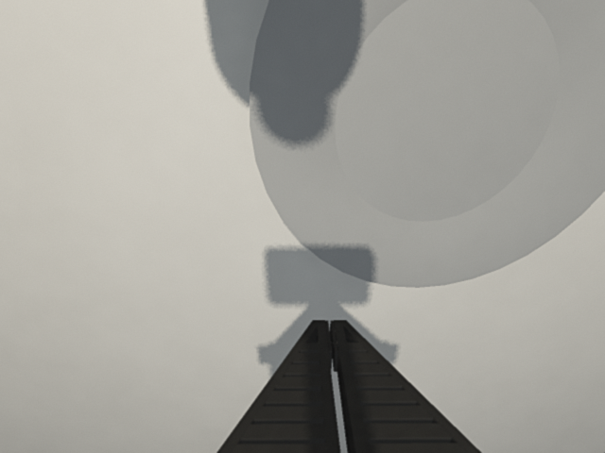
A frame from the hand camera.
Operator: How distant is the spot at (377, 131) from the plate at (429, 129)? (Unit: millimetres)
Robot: 31
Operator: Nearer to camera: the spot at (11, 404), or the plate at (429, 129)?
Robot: plate at (429, 129)
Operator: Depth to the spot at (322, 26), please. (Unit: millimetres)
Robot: 131
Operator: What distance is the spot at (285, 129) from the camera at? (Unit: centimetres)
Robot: 15
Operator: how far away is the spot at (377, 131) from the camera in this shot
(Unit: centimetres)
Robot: 16
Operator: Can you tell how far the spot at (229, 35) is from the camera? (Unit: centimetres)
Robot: 14
